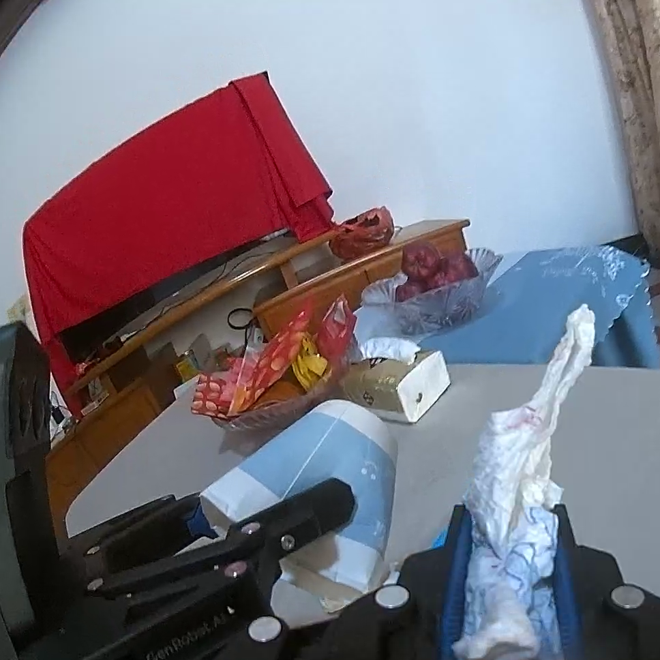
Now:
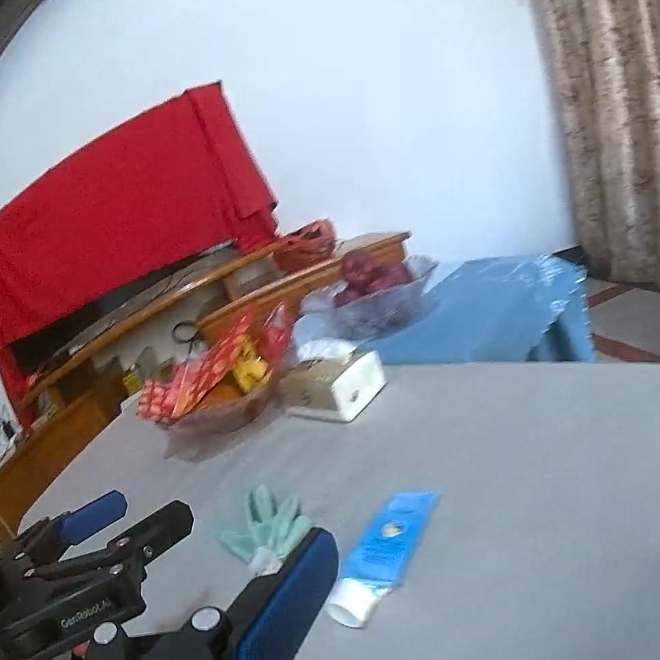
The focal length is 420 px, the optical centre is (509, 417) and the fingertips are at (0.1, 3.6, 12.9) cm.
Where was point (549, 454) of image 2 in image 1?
[620, 468]
